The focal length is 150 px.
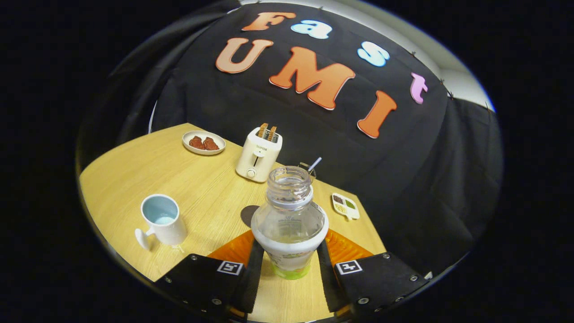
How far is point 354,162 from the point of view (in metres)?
0.711

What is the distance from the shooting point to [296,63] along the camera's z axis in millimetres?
514

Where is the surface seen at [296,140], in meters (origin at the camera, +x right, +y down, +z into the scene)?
(0.028, -0.144, 0.682)

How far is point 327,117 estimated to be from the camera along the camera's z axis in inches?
24.53

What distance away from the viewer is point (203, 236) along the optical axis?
0.224 m

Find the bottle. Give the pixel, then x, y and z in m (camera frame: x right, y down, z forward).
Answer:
(289, 222), at (-0.001, 0.043, 0.093)

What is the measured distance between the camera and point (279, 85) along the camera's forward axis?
572 mm

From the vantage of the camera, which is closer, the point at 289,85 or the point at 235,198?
the point at 235,198

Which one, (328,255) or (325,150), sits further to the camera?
(325,150)

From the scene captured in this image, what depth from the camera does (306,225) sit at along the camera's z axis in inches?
3.70

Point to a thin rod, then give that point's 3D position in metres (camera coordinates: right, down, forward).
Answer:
(315, 163), at (0.101, -0.018, 0.599)

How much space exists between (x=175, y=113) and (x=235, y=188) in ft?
2.537

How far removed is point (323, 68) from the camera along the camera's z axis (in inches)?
20.44

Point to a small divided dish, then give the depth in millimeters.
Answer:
[346,206], 580 millimeters

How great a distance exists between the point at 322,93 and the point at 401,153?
57.7 centimetres

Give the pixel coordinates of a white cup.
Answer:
(163, 221)

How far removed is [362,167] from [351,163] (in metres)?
0.075

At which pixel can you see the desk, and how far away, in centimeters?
[202, 188], 33.9 centimeters

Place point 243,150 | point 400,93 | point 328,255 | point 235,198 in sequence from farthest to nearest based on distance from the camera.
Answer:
point 400,93, point 243,150, point 235,198, point 328,255

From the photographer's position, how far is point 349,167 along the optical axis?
28.48 inches

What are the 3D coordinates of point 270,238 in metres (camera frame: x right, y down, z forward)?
(-0.014, 0.058, 0.092)

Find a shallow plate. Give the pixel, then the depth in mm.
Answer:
(203, 143), 530 mm

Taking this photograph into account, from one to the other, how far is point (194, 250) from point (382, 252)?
57.8cm
